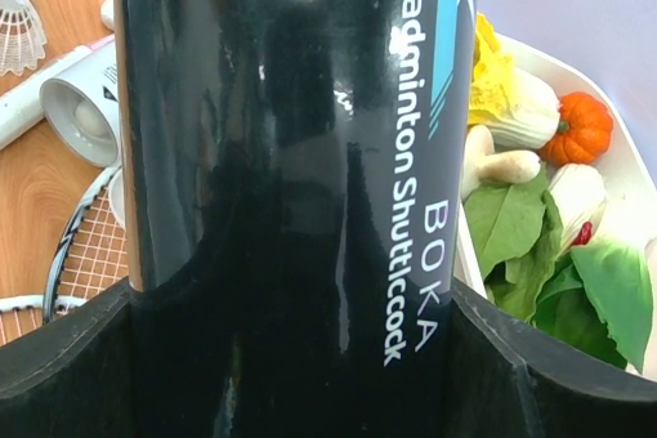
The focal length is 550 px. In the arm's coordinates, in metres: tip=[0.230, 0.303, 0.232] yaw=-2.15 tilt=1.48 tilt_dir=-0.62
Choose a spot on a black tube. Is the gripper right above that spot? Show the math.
Black tube: at (296, 12)
Spot straight below the gripper: (267, 285)
Gap right in the picture: about -0.032 m (as if seen from straight overhead; perspective puts the point's pixel right of the landing spot)
Gap up in the picture: about -0.002 m
Picture right, in the arm's axes = (cos(yaw), sin(yaw)) = (cos(-2.15), sin(-2.15)) = (-0.547, -0.837)
Picture up, in the arm's axes = (-sin(yaw), cos(yaw)) = (0.837, -0.547)
Move = gap right * picture right + gap up * picture up = -0.032 * (-0.547, -0.837) + (-0.002) * (0.837, -0.547) = (0.016, 0.028) m
Target = tip + move = (0.230, 0.303) + (0.016, 0.028) = (0.246, 0.331) m
Distance to move = sqrt(0.016^2 + 0.028^2) = 0.032 m
Lined up (within 0.02 m)? 0.032 >= 0.02, so no
